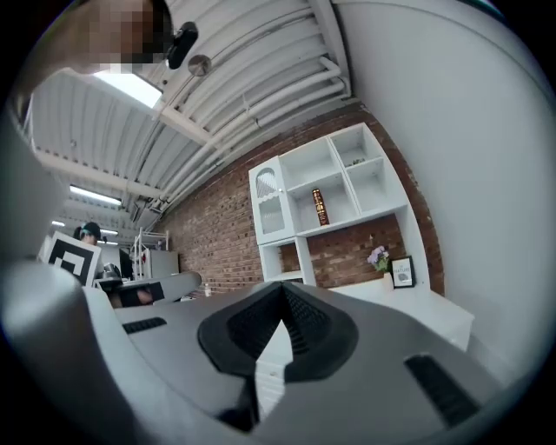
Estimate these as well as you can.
The z-distance from the camera to the book at pixel (x=319, y=206) is 852 millimeters.
The camera depth at pixel (x=294, y=269) is 1093 millimeters.
The book at pixel (x=319, y=206) and pixel (x=189, y=111) sit about 1890 millimeters from each other.
